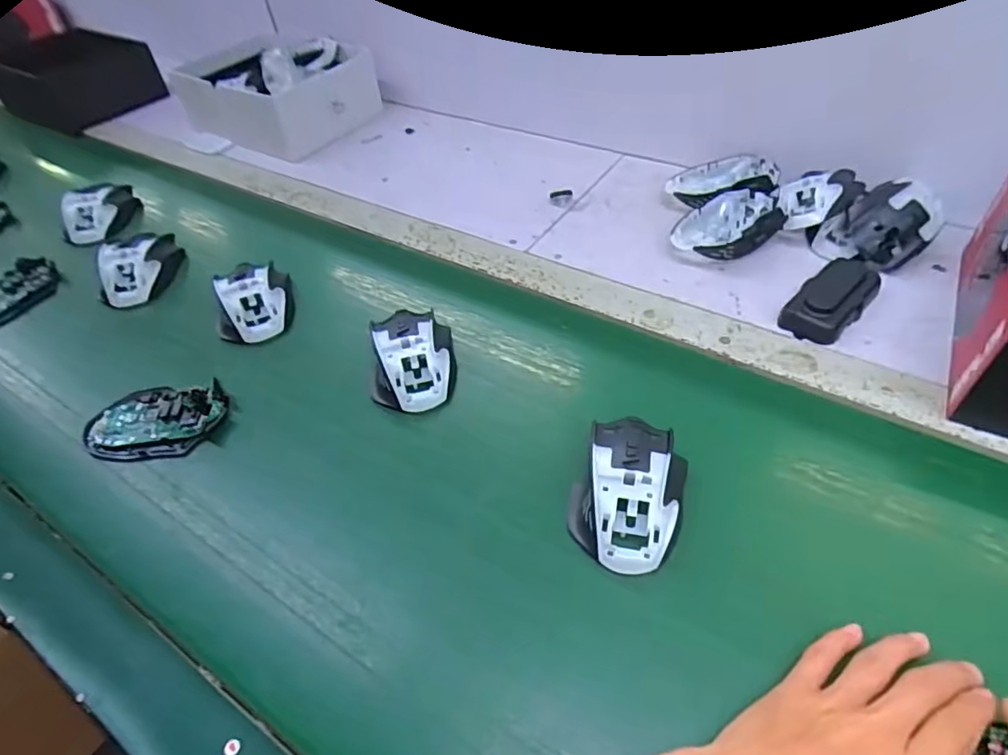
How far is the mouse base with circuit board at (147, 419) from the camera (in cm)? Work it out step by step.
Edge pixels: (83, 435), (230, 411)
Real span ≈ 12.4 cm
Apparent span = √((230 − 83)² + (435 − 411)²) = 149 px
Focal length ≈ 580 px
Depth = focal length × real span ÷ apparent span = 580 × 12.4 ÷ 149 = 48.3 cm
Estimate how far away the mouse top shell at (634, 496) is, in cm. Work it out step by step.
Edge pixels: (628, 416), (628, 575)
Real span ≈ 11.0 cm
Apparent span = 575 − 416 = 159 px
Depth = focal length × real span ÷ apparent span = 580 × 11.0 ÷ 159 = 40.1 cm
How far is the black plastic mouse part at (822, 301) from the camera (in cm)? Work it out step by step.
Edge pixels: (865, 262), (798, 339)
Real span ≈ 9.2 cm
Apparent span = √((865 − 798)² + (339 − 262)²) = 102 px
Depth = focal length × real span ÷ apparent span = 580 × 9.2 ÷ 102 = 52.3 cm
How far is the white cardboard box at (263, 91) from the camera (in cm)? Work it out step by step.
Edge pixels: (193, 126), (372, 58)
Real span ≈ 28.6 cm
Apparent span = √((372 − 193)² + (126 − 58)²) = 191 px
Depth = focal length × real span ÷ apparent span = 580 × 28.6 ÷ 191 = 86.8 cm
